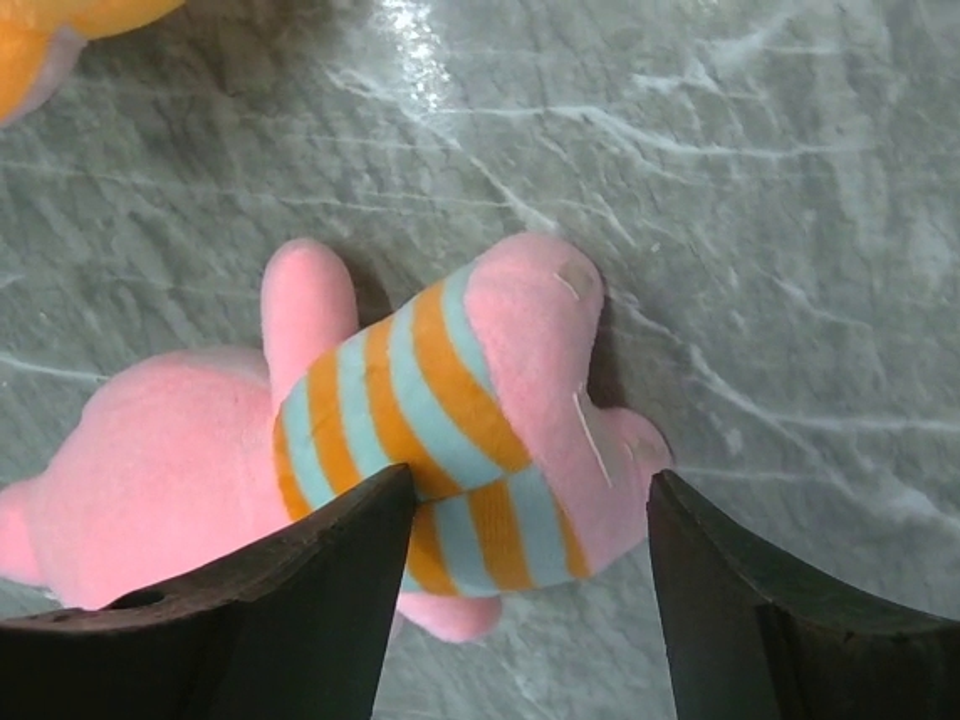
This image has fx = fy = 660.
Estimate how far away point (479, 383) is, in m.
0.145
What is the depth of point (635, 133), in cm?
17.9
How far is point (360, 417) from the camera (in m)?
0.155
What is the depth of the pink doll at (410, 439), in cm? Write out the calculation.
Real size ≈ 17.0 cm
Opposite edges: (58, 453), (655, 431)
Size in pixels = √((655 − 58)² + (453 − 431)²) = 597 px
Depth = focal length × real size / size in pixels = 660 × 17.0 / 597 = 18.8 cm
